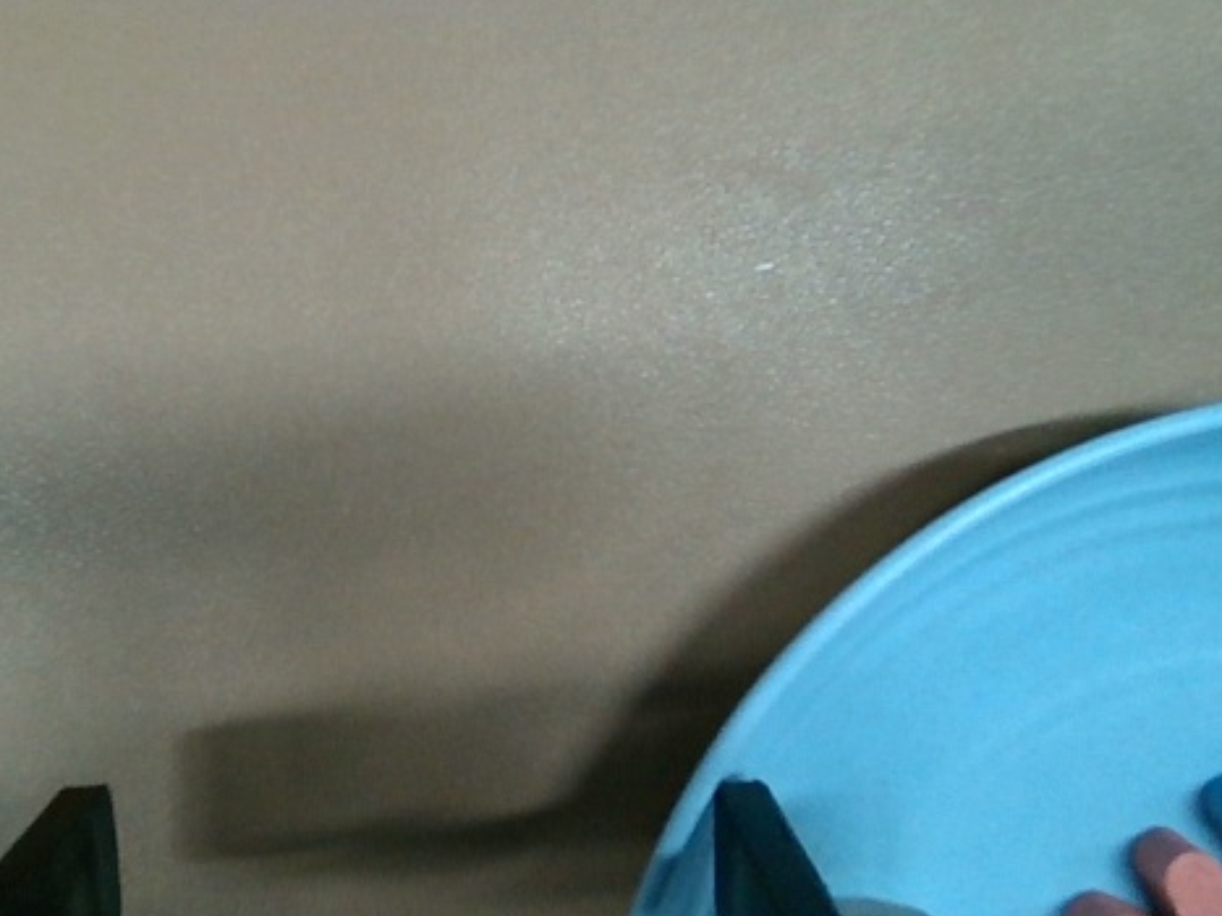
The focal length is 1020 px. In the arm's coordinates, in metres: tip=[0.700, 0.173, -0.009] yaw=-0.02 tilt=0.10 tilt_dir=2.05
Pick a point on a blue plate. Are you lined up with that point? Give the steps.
Blue plate: at (1019, 697)
Spot straight below the gripper: (415, 796)
Offset right in the image ≈ 0.091 m
Offset up in the image ≈ 0.020 m
Image right, in the arm's axes = (cos(yaw), sin(yaw)) = (cos(-0.02), sin(-0.02)) = (1.000, -0.020)
Image up, in the arm's axes = (-sin(yaw), cos(yaw)) = (0.020, 1.000)
Move = offset right * image right + offset up * image up = 0.091 * (1.000, -0.020) + 0.020 * (0.020, 1.000) = (0.091, 0.018) m
Target = tip + move = (0.700, 0.173) + (0.091, 0.018) = (0.791, 0.191) m
Length of the move = sqrt(0.091^2 + 0.018^2) = 0.093 m
Lined up (within 0.02 m)? 0.093 >= 0.02, so no
